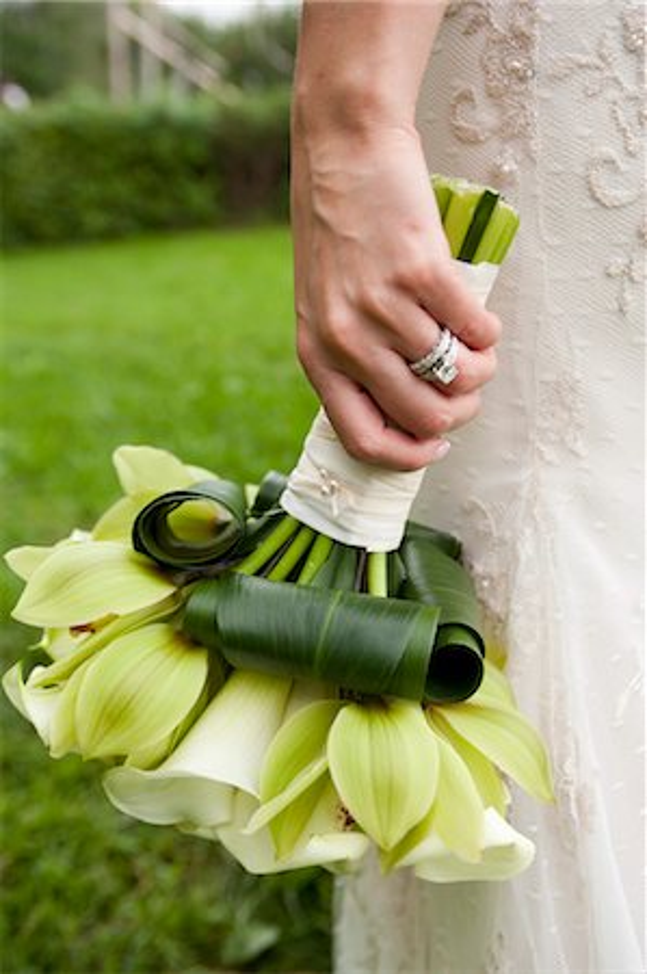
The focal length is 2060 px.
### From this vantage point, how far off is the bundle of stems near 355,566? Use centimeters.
The bundle of stems near 355,566 sits about 84.6 centimeters away.

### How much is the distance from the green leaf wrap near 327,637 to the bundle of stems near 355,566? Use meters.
Looks like 0.059 meters.

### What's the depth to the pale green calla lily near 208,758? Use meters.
Its depth is about 0.803 meters.

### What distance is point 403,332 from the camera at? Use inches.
Maybe 30.6 inches.

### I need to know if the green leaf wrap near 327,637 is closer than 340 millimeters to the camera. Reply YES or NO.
NO

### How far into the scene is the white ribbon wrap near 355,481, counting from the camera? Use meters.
The white ribbon wrap near 355,481 sits about 0.836 meters away.

